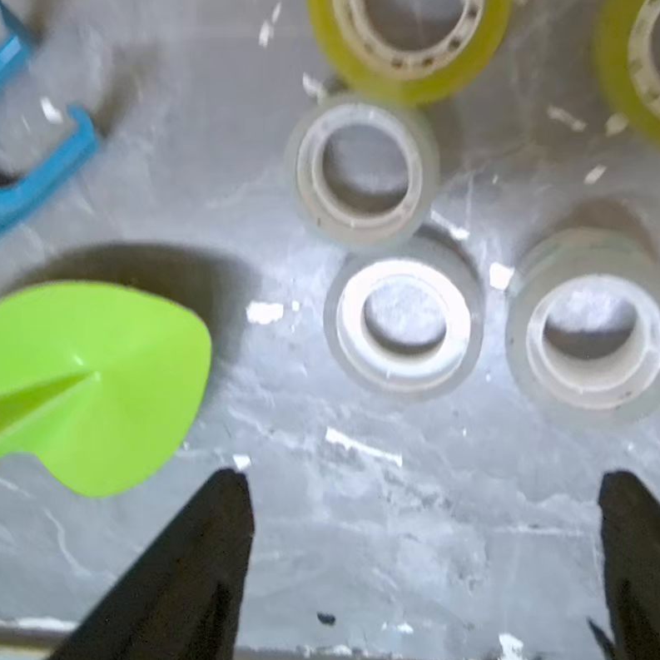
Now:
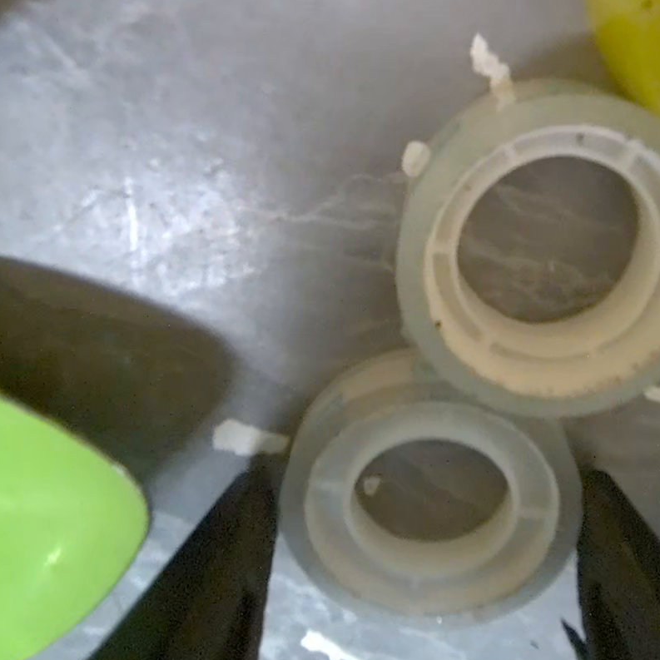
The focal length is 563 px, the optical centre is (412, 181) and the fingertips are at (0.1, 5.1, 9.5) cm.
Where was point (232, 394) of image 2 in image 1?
[249, 287]
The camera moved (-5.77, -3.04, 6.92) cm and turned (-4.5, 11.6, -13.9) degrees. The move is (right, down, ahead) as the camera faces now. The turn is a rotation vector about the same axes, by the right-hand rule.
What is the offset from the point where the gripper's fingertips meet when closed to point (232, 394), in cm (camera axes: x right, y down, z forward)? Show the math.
Match in image 1: (249, 287)
Lens distortion: small
Without the rotation = (249, 287) rotated by (4.5, -11.6, 13.9) degrees = (101, 190)
Shift in y = 190 − 394 = -204 px
Pixels from centre = 190 − 181 = 9 px
Depth = (focal length × move down − pixels from centre × move ahead) / shift = (563 × (-3.04) − 9 × 6.92) / (-204) = (-1711.52 − 62.28) / (-204) = -1773.8 / (-204) = 8.7 cm
Right of the camera ≈ -2.8 cm
Down from the camera ≈ 3.1 cm
From the fingertips = (right, down, depth) − fingertips = (-2.8, 3.1, 8.7) − (0.1, 5.1, 9.5) = (-2.9, -2.0, -0.8) cm
Would closing now pinch that exact spot? no
